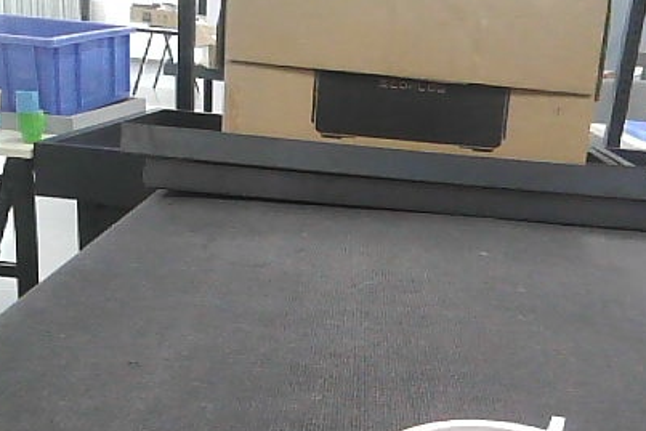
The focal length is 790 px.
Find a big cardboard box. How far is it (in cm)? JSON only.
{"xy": [409, 55], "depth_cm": 95.7}
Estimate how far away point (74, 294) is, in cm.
64.2
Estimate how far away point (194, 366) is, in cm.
52.7
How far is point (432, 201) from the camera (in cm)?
99.0
